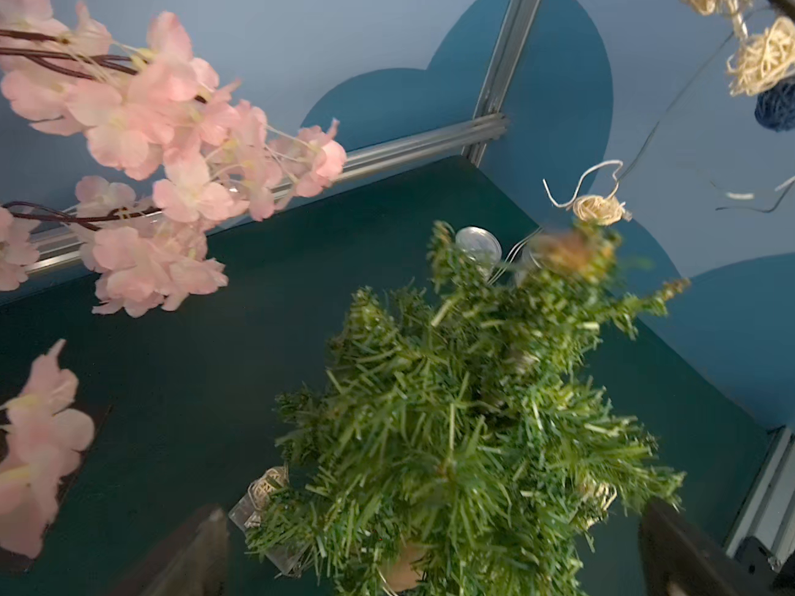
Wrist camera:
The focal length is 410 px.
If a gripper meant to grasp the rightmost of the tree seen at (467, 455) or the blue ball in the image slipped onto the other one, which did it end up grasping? the tree
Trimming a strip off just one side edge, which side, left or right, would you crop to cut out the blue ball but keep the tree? right
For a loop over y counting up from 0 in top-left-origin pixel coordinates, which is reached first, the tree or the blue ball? the blue ball
